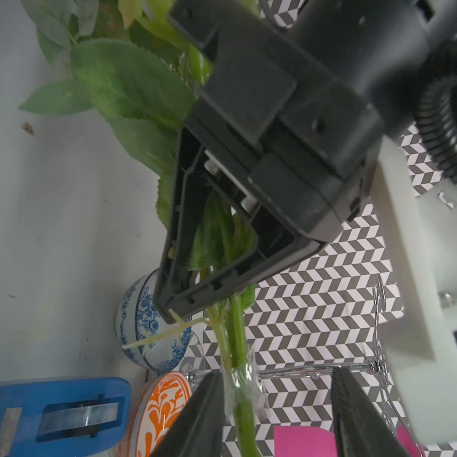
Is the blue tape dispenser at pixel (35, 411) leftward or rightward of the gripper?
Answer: left
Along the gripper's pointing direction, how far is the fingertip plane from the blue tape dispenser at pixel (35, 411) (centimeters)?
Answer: 5.2 centimeters
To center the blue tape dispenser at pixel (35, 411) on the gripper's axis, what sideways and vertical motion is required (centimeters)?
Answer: 16.9 centimeters to the left, 10.4 centimeters down
